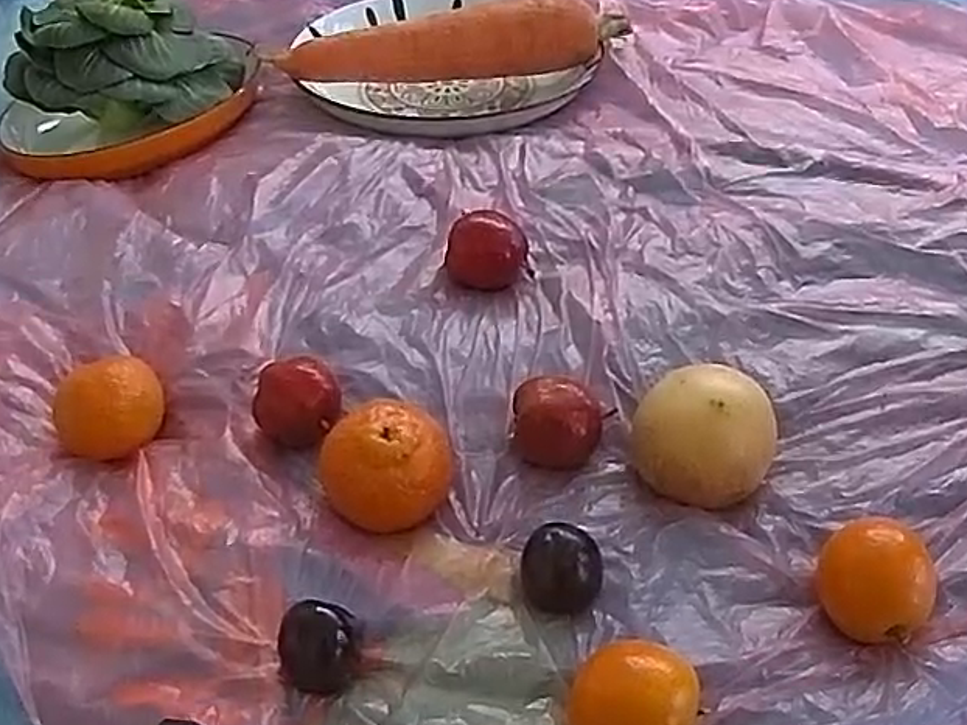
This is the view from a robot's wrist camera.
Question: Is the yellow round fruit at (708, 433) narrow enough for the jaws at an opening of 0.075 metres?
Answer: yes

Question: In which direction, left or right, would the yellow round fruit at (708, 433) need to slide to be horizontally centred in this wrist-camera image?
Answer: left

